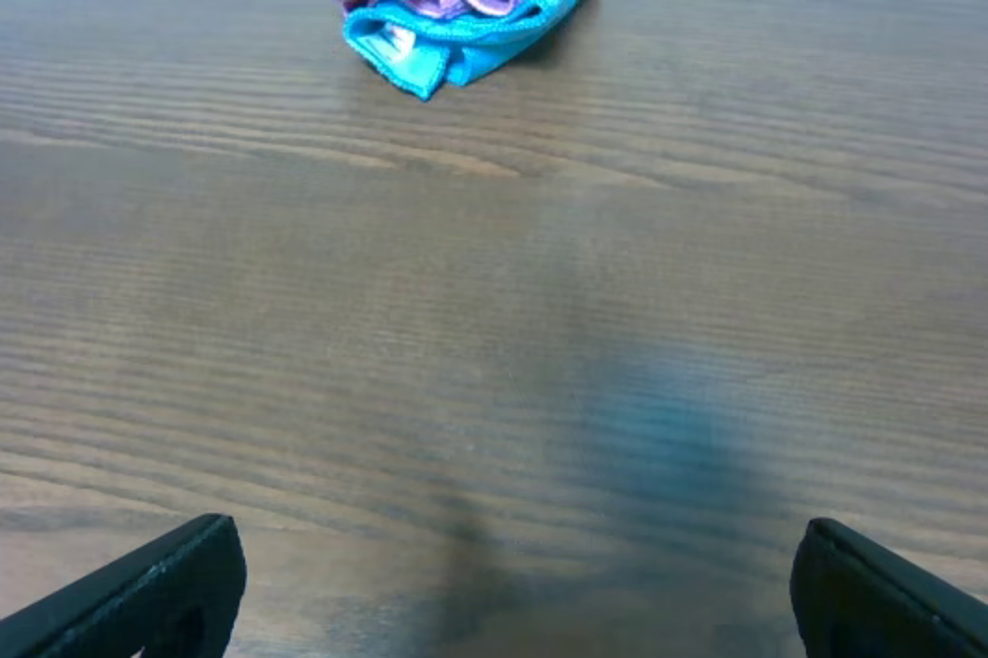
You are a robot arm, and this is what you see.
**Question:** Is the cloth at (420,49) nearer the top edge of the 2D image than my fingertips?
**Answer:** Yes.

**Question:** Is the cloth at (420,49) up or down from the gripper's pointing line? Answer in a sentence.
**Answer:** For pointing at the cloth at (420,49), the required vertical shift in gripper coordinates is up.

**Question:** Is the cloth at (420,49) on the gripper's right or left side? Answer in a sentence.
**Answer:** With the gripper as reference, the cloth at (420,49) sits to the left.

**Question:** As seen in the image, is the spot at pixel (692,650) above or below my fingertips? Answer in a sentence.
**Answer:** The spot at pixel (692,650) appears below the fingertips in the image.

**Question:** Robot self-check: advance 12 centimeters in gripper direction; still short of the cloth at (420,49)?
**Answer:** Yes

